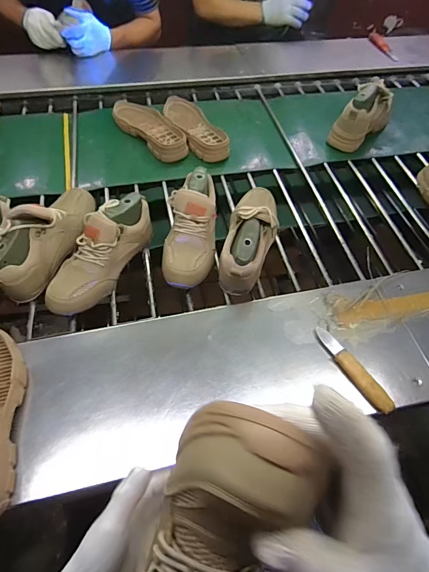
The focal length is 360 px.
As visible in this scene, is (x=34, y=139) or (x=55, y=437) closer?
(x=55, y=437)

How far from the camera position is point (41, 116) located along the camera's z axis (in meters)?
1.039

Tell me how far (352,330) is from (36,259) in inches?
22.17

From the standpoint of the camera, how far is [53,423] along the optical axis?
515 mm

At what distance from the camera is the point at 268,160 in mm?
949

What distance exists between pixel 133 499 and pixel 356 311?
46.6cm

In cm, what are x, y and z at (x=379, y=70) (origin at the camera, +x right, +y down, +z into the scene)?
(57.6, -74.8, 125.8)

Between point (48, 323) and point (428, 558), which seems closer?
point (428, 558)

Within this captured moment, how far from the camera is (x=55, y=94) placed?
1052mm

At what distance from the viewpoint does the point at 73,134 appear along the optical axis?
0.973m

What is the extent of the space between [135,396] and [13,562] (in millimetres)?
820

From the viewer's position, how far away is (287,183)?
1.353 metres

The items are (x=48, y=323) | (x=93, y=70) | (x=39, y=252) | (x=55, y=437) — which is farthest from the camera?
(x=93, y=70)

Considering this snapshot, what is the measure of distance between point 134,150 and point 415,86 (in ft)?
3.192

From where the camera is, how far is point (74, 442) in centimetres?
50.0

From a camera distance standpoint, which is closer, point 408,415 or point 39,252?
point 39,252

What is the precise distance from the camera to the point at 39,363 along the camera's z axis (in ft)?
1.871

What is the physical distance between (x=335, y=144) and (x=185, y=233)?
0.544 m

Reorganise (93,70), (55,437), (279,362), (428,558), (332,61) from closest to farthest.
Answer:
(428,558) → (55,437) → (279,362) → (93,70) → (332,61)

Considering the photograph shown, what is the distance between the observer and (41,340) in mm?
591

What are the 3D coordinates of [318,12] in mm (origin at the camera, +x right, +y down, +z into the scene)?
(391, -1022, 1366)

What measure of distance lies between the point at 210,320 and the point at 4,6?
132.3 centimetres

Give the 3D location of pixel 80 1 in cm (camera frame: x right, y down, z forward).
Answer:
(-42.1, -89.9, 117.6)
